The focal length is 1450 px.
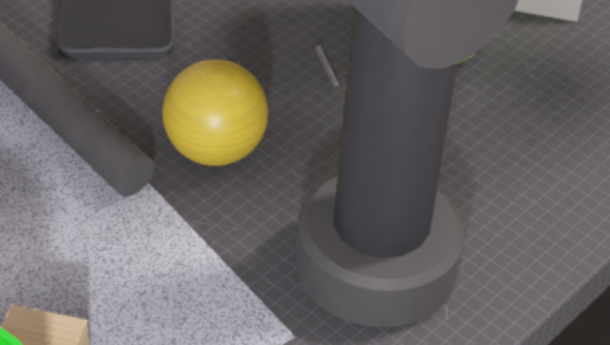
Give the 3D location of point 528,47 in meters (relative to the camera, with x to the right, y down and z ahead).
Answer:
(0.133, -0.074, 0.874)

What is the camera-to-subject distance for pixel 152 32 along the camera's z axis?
85.5 cm

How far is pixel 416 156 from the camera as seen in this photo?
2.150 feet

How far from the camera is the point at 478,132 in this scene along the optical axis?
81.9cm

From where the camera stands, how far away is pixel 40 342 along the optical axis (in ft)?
2.131

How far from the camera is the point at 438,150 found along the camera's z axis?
0.666 metres

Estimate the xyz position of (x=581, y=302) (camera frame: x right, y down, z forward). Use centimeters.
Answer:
(14.2, 6.7, 75.7)

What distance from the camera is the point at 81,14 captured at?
2.833 feet

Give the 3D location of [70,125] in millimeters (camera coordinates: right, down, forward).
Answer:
(-126, -25, 774)

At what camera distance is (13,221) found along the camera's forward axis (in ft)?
2.464

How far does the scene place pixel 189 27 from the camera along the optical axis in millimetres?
873

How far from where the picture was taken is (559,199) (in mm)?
785
